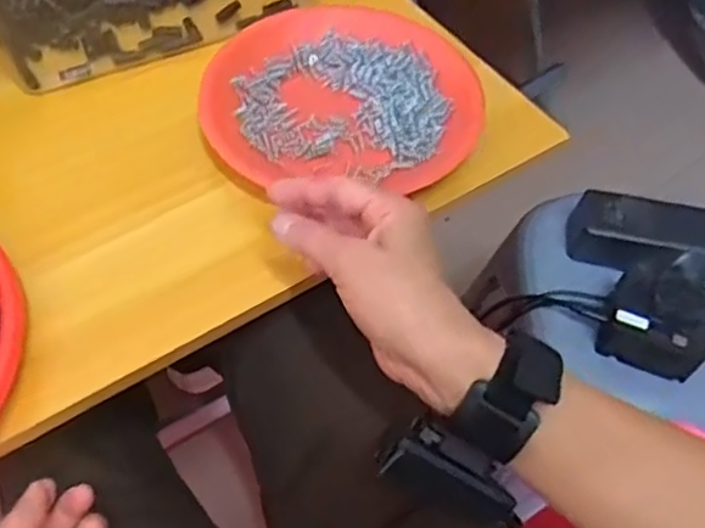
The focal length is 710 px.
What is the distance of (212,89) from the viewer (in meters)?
0.496

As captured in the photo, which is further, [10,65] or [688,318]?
[688,318]

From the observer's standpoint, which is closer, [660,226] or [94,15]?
[94,15]

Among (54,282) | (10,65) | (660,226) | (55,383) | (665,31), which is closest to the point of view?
(55,383)

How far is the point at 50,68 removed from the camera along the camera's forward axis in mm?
532

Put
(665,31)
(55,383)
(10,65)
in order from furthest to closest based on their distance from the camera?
(665,31) → (10,65) → (55,383)

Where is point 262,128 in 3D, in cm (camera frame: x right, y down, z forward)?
(-6.5, -9.7, 50.5)

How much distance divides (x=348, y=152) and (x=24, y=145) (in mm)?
239

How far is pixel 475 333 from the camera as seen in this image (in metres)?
0.341

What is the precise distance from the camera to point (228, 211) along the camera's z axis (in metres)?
0.479

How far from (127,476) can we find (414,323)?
0.264 meters

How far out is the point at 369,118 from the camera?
515 mm

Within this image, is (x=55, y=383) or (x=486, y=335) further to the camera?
(x=55, y=383)

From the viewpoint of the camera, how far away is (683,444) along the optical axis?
33.4 cm

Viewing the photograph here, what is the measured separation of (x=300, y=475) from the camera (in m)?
0.468

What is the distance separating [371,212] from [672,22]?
3.740ft

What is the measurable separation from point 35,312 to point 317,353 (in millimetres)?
184

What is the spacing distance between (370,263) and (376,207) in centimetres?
4.1

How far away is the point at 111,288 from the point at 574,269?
1.465ft

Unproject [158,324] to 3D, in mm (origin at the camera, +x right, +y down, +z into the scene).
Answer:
(-124, 39, 444)

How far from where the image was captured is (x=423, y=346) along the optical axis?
34.2 cm

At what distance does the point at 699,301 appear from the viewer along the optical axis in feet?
2.071

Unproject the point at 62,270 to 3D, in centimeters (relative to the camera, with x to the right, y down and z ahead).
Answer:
(-19.6, 0.4, 46.4)
